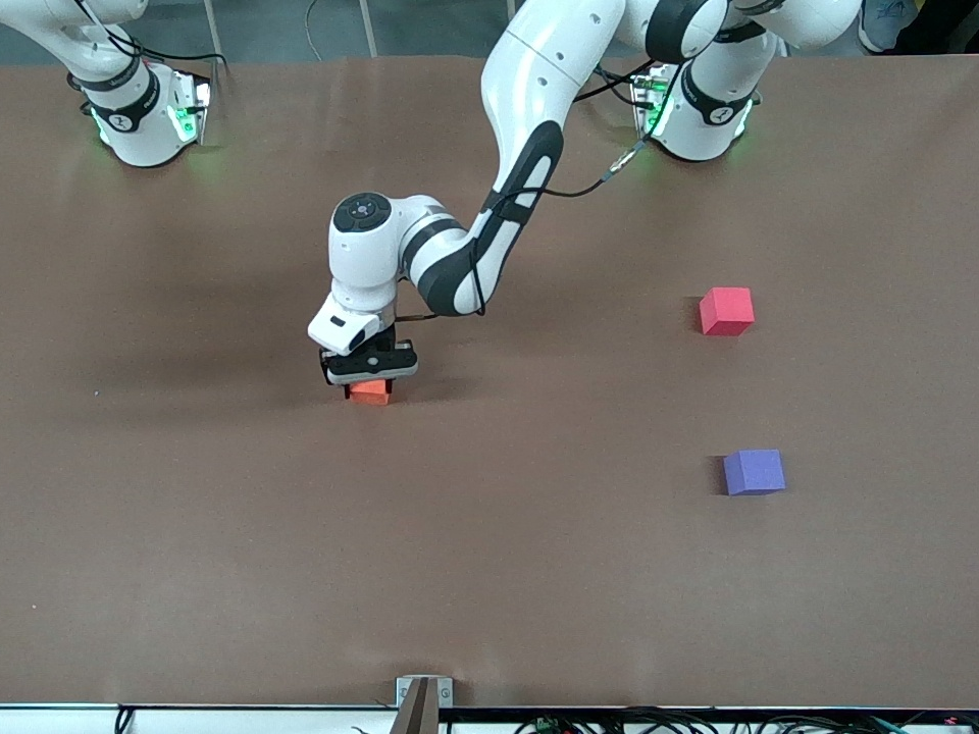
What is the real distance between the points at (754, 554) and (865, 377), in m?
0.366
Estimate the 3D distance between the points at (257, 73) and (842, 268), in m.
1.176
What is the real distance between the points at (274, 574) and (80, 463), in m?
0.372
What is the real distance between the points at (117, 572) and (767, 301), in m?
1.159
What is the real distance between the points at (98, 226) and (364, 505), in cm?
72.0
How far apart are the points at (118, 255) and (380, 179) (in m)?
0.501
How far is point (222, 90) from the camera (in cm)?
134.9
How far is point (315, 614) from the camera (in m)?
1.005
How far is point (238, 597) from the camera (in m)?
1.013
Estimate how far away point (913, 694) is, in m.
0.948
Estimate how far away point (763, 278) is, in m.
1.184
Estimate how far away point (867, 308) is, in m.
1.163
